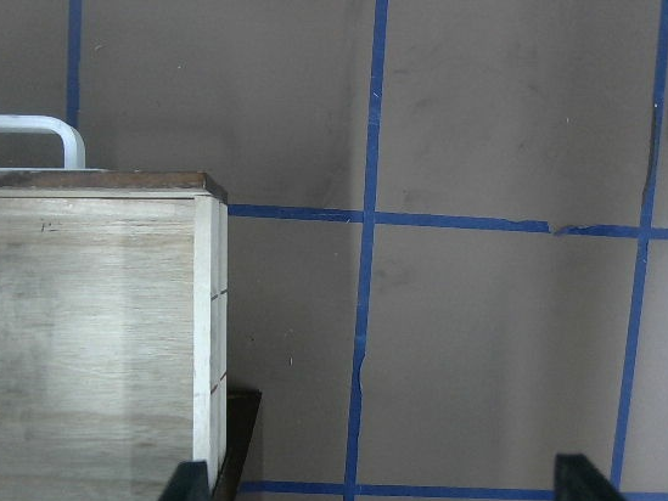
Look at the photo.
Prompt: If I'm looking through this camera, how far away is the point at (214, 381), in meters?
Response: approx. 0.322 m

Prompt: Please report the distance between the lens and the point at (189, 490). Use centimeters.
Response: approx. 12.7 cm

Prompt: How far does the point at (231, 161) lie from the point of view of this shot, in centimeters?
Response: approx. 46.4 cm

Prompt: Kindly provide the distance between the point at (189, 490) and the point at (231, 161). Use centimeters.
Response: approx. 36.4 cm

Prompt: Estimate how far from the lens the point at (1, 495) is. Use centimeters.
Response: approx. 34.5 cm

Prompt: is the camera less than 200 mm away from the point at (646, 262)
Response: no

